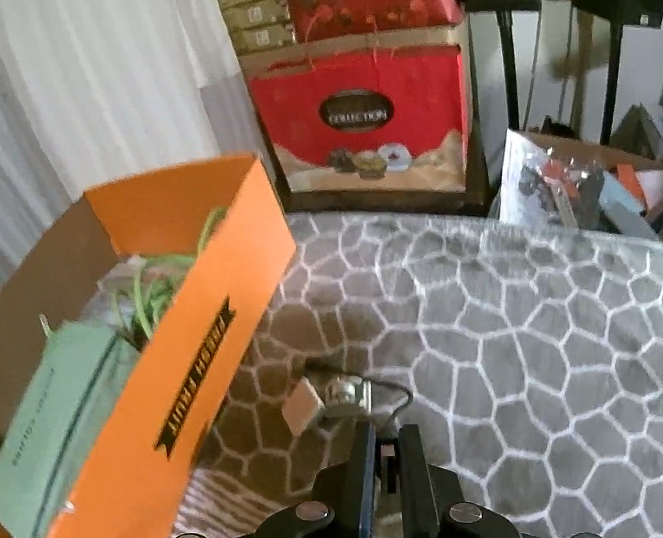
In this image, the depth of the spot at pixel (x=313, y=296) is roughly 28.9 centimeters.
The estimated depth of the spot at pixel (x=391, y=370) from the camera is 23.1 centimeters.
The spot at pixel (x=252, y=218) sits 25.7 centimeters from the camera.
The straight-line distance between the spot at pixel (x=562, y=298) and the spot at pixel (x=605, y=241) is 7.7 centimeters.
